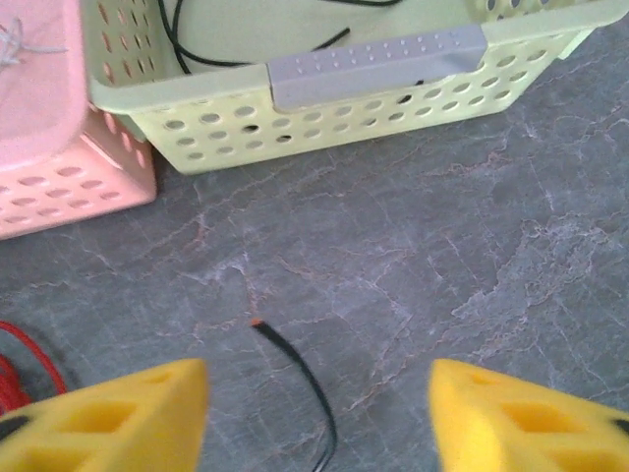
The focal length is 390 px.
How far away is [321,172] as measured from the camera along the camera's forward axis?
213mm

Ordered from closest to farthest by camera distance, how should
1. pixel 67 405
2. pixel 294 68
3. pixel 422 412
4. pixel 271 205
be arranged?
pixel 67 405 → pixel 294 68 → pixel 422 412 → pixel 271 205

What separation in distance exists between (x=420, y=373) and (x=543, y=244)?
0.313ft

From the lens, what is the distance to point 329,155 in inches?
8.49

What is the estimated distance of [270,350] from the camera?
0.187 meters

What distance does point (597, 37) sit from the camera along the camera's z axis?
24.0cm

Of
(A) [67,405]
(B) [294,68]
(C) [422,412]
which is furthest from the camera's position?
(C) [422,412]

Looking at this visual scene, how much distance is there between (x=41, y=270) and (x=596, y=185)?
302 mm

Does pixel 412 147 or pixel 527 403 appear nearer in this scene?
pixel 527 403

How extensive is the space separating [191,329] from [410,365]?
0.109 m

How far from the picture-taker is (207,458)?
0.571 ft

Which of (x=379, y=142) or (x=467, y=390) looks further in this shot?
(x=379, y=142)

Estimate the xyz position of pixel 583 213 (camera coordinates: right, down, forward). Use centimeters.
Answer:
(14.4, -1.0, 20.8)

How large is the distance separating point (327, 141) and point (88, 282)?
144 mm

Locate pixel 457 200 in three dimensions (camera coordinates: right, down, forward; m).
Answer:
(0.076, -0.018, 0.209)

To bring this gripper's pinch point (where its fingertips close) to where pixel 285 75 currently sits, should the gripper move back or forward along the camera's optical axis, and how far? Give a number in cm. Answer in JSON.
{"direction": "forward", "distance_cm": 3.8}

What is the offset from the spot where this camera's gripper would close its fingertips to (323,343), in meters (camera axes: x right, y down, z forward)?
(0.002, 0.019, 0.095)

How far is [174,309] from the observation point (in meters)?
0.192

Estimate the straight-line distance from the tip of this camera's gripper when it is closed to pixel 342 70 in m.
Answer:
0.101

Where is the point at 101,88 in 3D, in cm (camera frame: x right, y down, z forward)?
(-7.4, -4.9, 12.9)

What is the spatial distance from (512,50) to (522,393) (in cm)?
14.1

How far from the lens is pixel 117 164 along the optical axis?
15.6 centimetres

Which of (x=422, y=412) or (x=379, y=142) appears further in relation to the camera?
(x=379, y=142)

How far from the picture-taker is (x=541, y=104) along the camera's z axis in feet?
0.742

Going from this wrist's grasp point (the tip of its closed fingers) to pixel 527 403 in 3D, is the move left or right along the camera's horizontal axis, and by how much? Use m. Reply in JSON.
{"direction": "right", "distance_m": 0.038}

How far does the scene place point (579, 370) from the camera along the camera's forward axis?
185 millimetres

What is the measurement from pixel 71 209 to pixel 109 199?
0.73 inches
